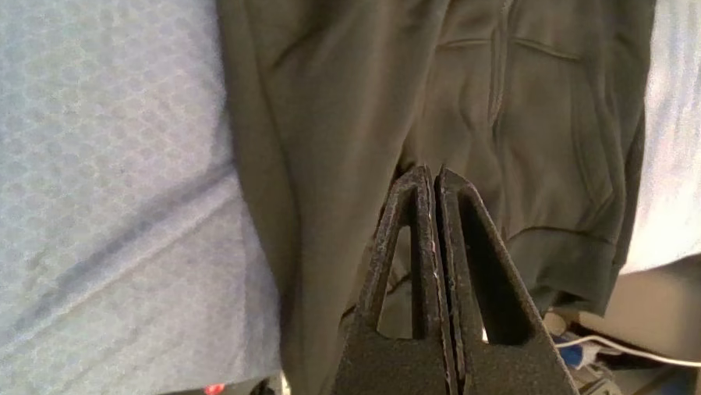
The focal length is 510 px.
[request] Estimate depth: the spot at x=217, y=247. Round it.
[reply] Close to 27 cm.
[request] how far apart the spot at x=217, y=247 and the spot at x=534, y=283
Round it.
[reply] My estimate is 31 cm.
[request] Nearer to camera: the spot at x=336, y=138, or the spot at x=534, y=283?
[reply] That's the spot at x=336, y=138.
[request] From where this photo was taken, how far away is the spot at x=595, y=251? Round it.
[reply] Somewhere near 44 cm.
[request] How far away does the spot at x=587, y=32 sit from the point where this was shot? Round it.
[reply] Roughly 42 cm.
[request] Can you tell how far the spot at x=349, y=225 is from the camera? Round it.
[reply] The depth is 26 cm.
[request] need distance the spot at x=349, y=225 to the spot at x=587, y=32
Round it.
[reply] That's roughly 30 cm.
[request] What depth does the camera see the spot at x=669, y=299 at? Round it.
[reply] About 120 cm.
